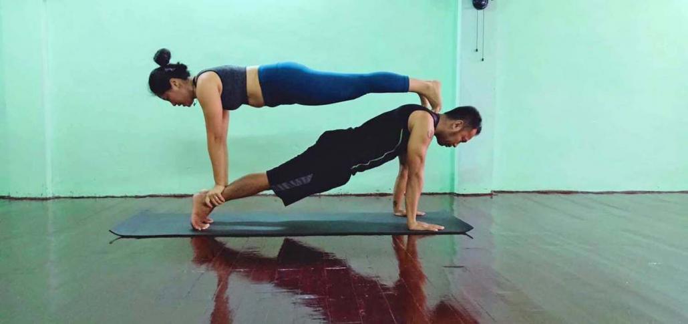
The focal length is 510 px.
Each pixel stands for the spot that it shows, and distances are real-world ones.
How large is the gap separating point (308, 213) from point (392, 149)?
0.84m

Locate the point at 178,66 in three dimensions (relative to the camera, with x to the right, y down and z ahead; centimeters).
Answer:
(-88, -51, 271)

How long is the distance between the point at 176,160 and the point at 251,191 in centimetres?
176

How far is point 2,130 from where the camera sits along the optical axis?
4070 mm

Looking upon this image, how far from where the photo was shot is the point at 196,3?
4164 millimetres

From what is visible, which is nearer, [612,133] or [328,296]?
[328,296]

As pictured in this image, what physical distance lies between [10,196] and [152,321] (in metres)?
3.37

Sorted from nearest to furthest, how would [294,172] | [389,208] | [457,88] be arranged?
[294,172]
[389,208]
[457,88]

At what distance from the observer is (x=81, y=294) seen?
170 centimetres

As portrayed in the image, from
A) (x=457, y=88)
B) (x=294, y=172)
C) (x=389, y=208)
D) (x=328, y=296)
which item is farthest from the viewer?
(x=457, y=88)

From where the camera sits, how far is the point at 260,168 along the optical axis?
14.1ft

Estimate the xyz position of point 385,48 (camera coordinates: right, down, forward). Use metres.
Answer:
(0.35, -0.97, 4.32)

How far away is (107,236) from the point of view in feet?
8.70

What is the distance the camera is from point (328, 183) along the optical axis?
8.91 feet

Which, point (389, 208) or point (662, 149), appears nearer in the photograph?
point (389, 208)

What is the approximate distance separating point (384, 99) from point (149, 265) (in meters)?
2.71

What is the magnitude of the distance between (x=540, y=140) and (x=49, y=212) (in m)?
3.90

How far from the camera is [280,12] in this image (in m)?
4.23

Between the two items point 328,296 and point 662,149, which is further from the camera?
point 662,149

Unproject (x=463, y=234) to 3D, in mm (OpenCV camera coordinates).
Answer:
(640, 387, 2730)

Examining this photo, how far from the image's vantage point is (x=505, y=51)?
4414mm

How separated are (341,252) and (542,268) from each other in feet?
2.81

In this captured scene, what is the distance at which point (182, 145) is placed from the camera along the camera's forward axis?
4.22 meters
